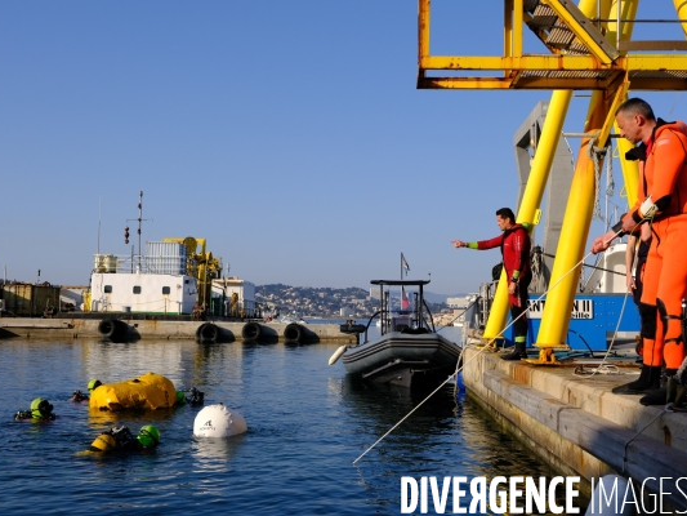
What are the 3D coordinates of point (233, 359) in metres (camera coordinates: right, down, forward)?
(-4.04, 3.73, 29.26)

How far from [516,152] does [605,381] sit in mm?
13825

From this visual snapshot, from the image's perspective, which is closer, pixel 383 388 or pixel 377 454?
pixel 377 454

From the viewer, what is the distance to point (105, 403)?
13.1m

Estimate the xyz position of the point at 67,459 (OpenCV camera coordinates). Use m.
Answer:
(-3.24, 2.37, 9.34)

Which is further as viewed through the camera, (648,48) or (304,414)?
(304,414)

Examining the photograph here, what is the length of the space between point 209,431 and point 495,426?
4234 mm

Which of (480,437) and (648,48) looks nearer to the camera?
(648,48)

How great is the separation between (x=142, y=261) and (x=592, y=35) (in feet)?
152

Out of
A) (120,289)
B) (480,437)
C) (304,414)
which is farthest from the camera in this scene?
(120,289)

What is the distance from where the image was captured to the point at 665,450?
5133 mm

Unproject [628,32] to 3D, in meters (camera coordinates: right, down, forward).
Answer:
(4.65, -3.67, 12.90)

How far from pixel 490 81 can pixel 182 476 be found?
5.66m

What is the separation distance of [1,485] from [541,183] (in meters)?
10.0

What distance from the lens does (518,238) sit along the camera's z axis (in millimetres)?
11388

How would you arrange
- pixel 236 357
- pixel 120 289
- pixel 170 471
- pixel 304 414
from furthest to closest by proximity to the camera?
pixel 120 289, pixel 236 357, pixel 304 414, pixel 170 471

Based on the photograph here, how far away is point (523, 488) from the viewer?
794cm

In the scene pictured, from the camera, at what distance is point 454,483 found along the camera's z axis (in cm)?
828

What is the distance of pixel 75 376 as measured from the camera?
833 inches

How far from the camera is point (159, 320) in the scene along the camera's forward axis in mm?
43795

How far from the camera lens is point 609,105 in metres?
9.68

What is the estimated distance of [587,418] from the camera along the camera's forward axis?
265 inches

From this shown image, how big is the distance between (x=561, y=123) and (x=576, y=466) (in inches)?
302
